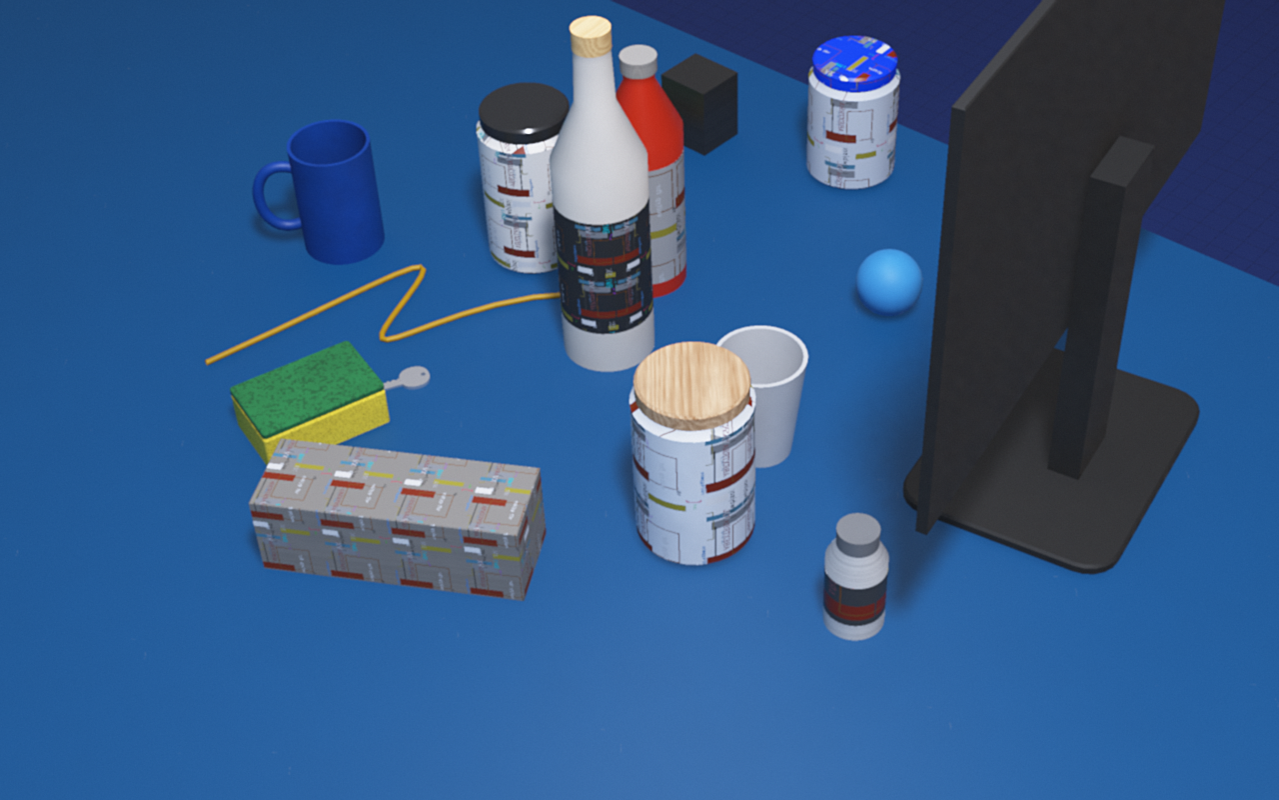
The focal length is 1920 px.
[INFO] the bottle at 855,579 z distance from camera: 1.3 metres
[INFO] point 373,177 z distance from camera: 1.7 metres
[INFO] the mug at 330,192 z distance from camera: 1.6 metres
